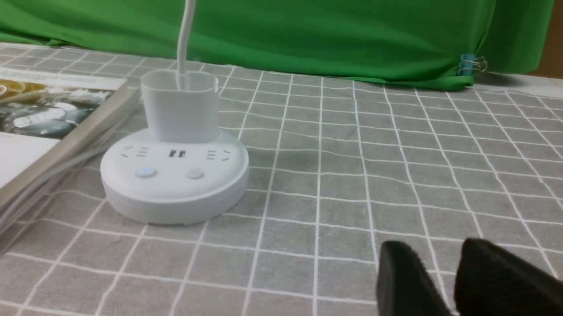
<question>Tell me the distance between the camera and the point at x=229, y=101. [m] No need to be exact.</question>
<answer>Its depth is about 0.56 m.</answer>
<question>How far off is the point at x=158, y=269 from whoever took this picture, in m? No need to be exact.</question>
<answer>That's 0.31 m.</answer>
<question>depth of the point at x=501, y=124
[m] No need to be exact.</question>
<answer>Approximately 0.56 m.</answer>
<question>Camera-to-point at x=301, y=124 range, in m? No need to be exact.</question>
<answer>Approximately 0.51 m.</answer>
